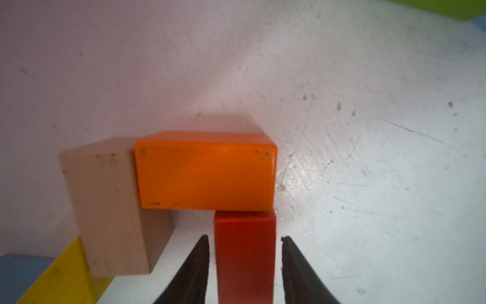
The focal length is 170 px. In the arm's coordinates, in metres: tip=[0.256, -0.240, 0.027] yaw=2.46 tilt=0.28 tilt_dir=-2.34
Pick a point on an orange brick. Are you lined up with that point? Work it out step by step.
Orange brick: pixel (205, 176)
Going straight down, the gripper lands at: (244, 245)
Gap right in the image ≈ -0.017 m
Gap up in the image ≈ 0.043 m
Image right, in the arm's axes = (cos(yaw), sin(yaw)) = (cos(2.46), sin(2.46)) = (-0.777, 0.630)
Image up, in the arm's axes = (-sin(yaw), cos(yaw)) = (-0.630, -0.777)
Move = gap right × image right + gap up × image up = -0.017 × (-0.777, 0.630) + 0.043 × (-0.630, -0.777) = (-0.014, -0.044) m
Goal = tip + move = (0.256, -0.240) + (-0.014, -0.044) = (0.242, -0.284) m
Distance to move = √((-0.014)² + (-0.044)²) = 0.046 m
Lined up (within 0.02 m)? 0.046 ≥ 0.02, so no
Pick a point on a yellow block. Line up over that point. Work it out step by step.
Yellow block: pixel (66, 277)
Going straight down, the gripper lands at: (244, 245)
Gap right in the image ≈ -0.088 m
Gap up in the image ≈ -0.006 m
Image right, in the arm's axes = (cos(yaw), sin(yaw)) = (cos(2.46), sin(2.46)) = (-0.777, 0.630)
Image up, in the arm's axes = (-sin(yaw), cos(yaw)) = (-0.630, -0.777)
Move = gap right × image right + gap up × image up = -0.088 × (-0.777, 0.630) + (-0.006) × (-0.630, -0.777) = (0.072, -0.051) m
Goal = tip + move = (0.256, -0.240) + (0.072, -0.051) = (0.328, -0.291) m
Distance to move = √(0.072² + (-0.051)²) = 0.088 m
Already lined up (within 0.02 m)? 0.088 ≥ 0.02, so no
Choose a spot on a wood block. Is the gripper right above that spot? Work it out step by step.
Wood block: pixel (104, 205)
Going straight down, the gripper lands at: (244, 245)
Gap right in the image ≈ -0.062 m
Gap up in the image ≈ 0.031 m
Image right, in the arm's axes = (cos(yaw), sin(yaw)) = (cos(2.46), sin(2.46)) = (-0.777, 0.630)
Image up, in the arm's axes = (-sin(yaw), cos(yaw)) = (-0.630, -0.777)
Move = gap right × image right + gap up × image up = -0.062 × (-0.777, 0.630) + 0.031 × (-0.630, -0.777) = (0.029, -0.063) m
Goal = tip + move = (0.256, -0.240) + (0.029, -0.063) = (0.285, -0.303) m
Distance to move = √(0.029² + (-0.063)²) = 0.069 m
Lined up (within 0.02 m)? 0.069 ≥ 0.02, so no
